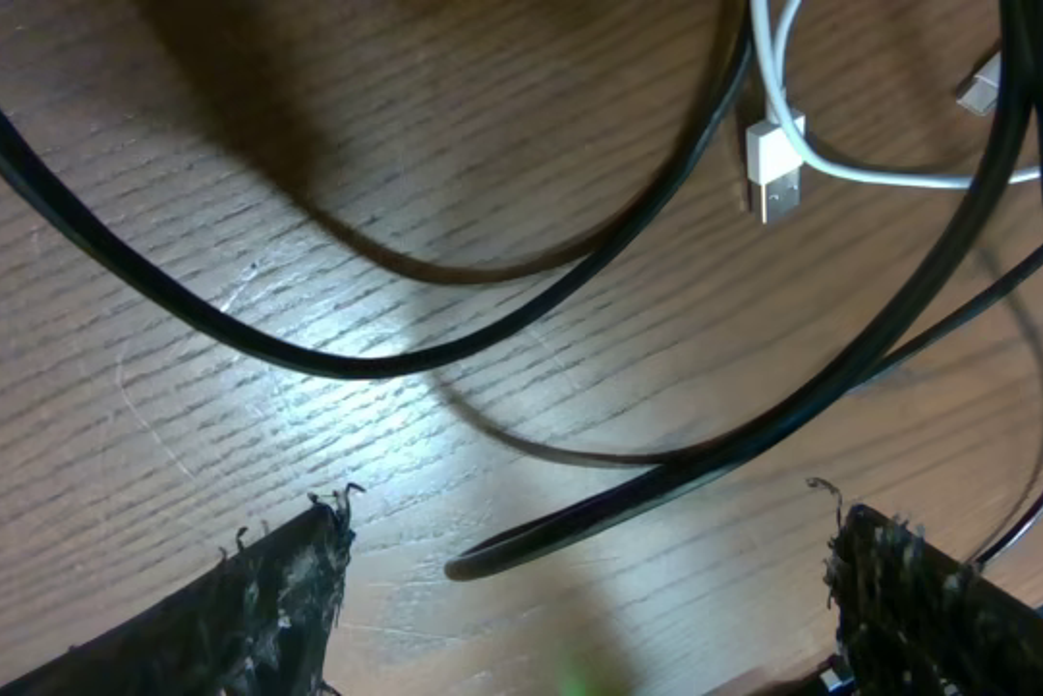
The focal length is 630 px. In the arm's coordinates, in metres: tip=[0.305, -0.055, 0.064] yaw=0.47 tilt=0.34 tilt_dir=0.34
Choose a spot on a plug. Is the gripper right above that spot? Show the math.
Plug: pixel (775, 163)
Where the gripper would land: (480, 351)
Error right in the image ≈ 0.077 m
Error up in the image ≈ 0.044 m
Image right, in the arm's axes = (cos(yaw), sin(yaw)) = (cos(0.47), sin(0.47)) = (0.892, 0.453)
Image up, in the arm's axes = (-sin(yaw), cos(yaw)) = (-0.453, 0.892)
Move = error right × image right + error up × image up = 0.077 × (0.892, 0.453) + 0.044 × (-0.453, 0.892) = (0.049, 0.074) m
Target = tip + move = (0.305, -0.055) + (0.049, 0.074) = (0.354, 0.019) m
Length of the move = √(0.049² + 0.074²) = 0.089 m
Lined up (within 0.02 m)? 0.089 ≥ 0.02, so no
